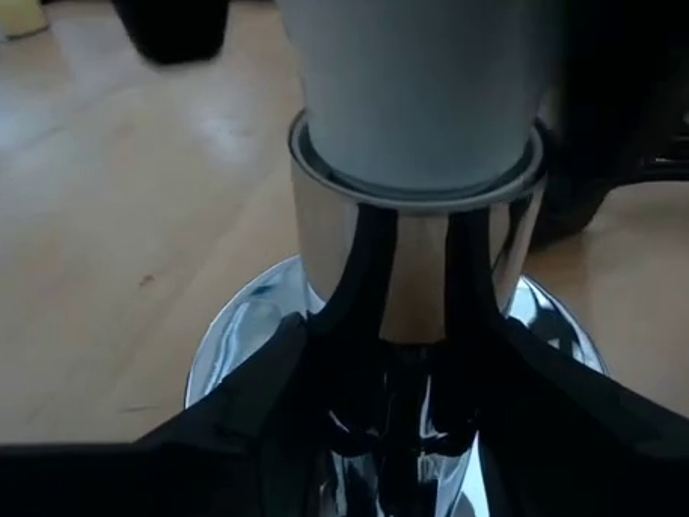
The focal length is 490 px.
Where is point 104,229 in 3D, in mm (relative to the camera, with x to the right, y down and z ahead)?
(-100, -12, 207)

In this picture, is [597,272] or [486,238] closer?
[486,238]

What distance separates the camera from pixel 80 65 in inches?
14.55

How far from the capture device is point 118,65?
0.36m

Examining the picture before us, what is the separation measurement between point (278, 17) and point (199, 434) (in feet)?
1.45

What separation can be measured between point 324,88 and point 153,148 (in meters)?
0.22

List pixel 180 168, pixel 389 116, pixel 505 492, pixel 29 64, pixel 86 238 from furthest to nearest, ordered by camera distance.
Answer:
pixel 29 64 → pixel 180 168 → pixel 86 238 → pixel 505 492 → pixel 389 116

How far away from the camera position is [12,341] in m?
0.16

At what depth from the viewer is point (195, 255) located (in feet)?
0.62

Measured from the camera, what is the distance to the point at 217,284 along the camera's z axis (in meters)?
0.18

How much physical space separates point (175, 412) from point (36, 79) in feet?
1.08

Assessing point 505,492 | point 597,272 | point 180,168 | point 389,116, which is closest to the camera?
point 389,116

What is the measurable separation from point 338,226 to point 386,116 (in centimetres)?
1.9

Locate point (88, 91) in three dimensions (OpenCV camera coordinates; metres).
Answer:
(-0.171, -0.112, 0.328)

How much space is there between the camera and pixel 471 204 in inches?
2.68

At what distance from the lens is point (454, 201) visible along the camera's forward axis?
0.224 feet

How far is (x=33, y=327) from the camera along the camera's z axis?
165 mm

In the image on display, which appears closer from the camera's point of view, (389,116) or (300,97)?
(389,116)

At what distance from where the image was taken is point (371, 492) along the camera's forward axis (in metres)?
0.10

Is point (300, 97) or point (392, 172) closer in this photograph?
point (392, 172)

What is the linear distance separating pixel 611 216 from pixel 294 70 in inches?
9.03

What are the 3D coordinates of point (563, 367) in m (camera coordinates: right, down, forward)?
(0.037, 0.018, 0.081)

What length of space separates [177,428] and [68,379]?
4.23 inches
